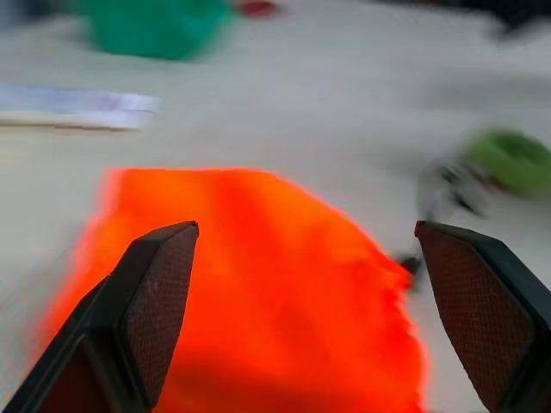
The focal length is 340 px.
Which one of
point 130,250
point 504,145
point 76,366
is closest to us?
point 76,366

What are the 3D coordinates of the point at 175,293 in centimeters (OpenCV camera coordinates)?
(-2.4, 2.1, 8.2)

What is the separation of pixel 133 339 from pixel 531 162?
0.287 metres

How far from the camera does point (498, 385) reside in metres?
0.066

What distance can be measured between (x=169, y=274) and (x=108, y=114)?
0.293 metres

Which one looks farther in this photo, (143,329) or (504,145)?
(504,145)

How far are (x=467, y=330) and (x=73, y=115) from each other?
0.342m

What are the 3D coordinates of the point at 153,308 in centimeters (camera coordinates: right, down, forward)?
(-2.5, 2.1, 6.9)

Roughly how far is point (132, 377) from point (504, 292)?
72mm

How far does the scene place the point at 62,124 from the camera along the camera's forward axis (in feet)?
0.990

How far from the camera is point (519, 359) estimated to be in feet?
0.199

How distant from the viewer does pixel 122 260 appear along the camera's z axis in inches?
2.83

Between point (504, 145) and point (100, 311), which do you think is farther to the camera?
point (504, 145)

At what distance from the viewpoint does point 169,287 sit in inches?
3.05

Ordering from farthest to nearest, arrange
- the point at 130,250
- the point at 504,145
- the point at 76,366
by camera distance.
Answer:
the point at 504,145
the point at 130,250
the point at 76,366

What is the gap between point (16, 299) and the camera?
6.88 inches

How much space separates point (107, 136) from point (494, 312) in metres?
0.316

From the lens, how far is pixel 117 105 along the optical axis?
1.093 feet

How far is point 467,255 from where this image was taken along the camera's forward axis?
0.255 feet

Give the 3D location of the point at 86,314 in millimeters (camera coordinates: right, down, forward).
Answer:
(-34, 19, 60)

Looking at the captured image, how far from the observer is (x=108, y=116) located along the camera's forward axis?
1.033 feet

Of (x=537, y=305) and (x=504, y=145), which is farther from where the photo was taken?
(x=504, y=145)

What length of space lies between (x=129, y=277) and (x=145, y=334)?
12 mm
